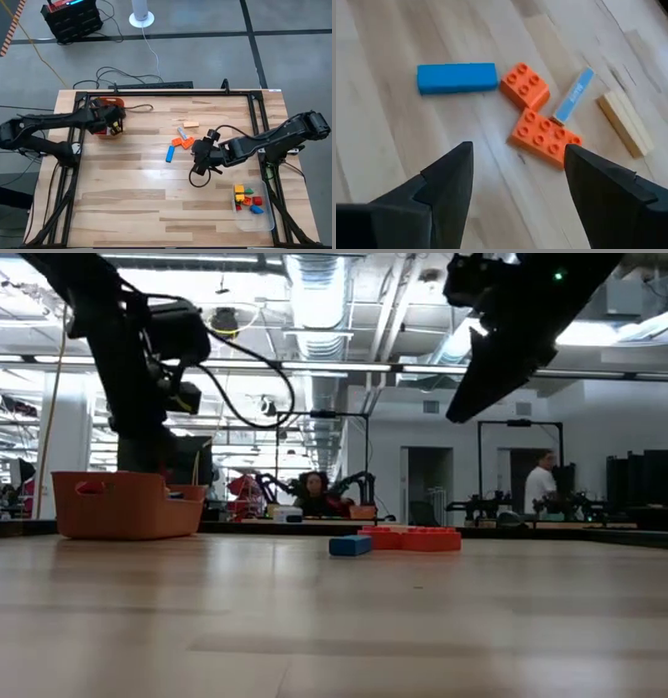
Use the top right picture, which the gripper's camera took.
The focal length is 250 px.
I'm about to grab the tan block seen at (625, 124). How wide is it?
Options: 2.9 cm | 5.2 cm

2.9 cm

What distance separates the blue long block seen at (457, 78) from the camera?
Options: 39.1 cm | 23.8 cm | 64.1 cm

23.8 cm

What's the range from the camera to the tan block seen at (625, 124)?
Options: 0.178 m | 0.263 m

0.263 m

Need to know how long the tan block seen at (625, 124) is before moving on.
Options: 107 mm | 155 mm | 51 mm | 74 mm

74 mm

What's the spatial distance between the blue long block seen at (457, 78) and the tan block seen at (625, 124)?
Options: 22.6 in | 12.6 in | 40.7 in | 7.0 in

7.0 in

